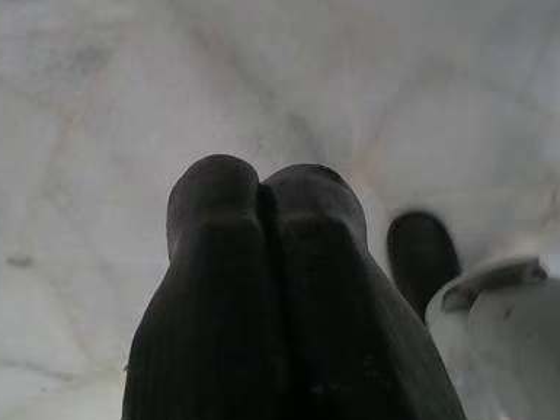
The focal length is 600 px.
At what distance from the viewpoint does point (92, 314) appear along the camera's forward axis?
2.203 ft

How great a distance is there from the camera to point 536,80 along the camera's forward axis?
0.628 meters

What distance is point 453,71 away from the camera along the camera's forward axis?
62.8 cm

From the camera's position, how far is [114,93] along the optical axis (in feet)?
2.113

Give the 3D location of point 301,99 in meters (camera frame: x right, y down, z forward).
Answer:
(0.021, -0.120, 0.636)

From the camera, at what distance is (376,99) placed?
63.3 centimetres

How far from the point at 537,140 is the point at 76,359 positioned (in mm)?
559

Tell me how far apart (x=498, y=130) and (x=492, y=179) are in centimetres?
5.2

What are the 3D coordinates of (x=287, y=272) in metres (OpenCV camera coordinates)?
(0.001, 0.007, 0.066)

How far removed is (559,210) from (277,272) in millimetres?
640

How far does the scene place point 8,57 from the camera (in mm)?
646

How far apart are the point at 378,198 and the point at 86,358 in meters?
0.377

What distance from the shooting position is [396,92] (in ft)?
2.073

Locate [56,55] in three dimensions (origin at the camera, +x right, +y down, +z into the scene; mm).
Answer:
(-258, -177, 643)

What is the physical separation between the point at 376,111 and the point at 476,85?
0.347ft

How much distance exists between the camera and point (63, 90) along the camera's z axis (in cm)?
64.6

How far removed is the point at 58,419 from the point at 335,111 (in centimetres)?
47.5

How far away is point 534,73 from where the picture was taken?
62.7 centimetres
